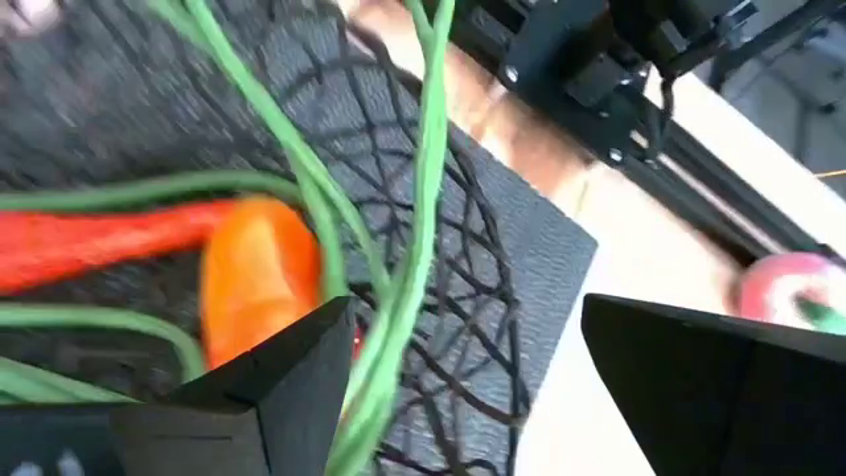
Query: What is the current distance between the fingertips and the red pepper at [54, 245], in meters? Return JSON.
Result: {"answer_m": 0.191}
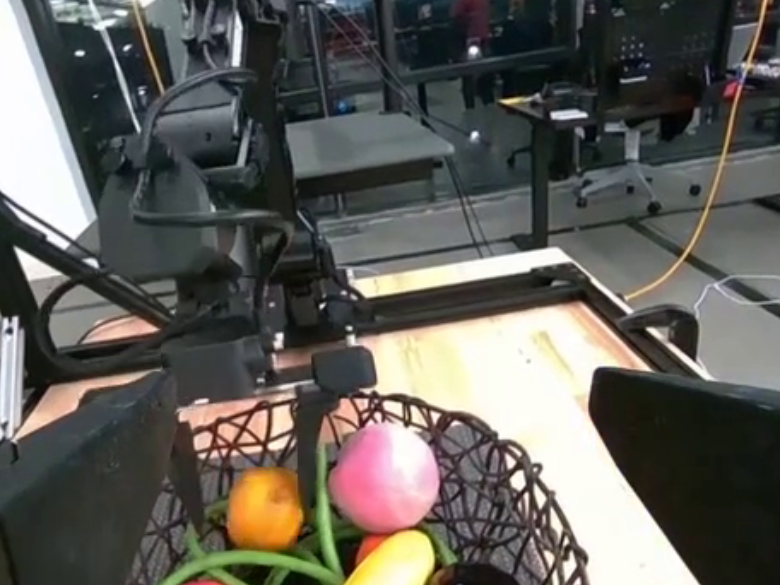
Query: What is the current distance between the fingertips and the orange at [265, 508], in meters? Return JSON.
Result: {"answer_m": 0.291}
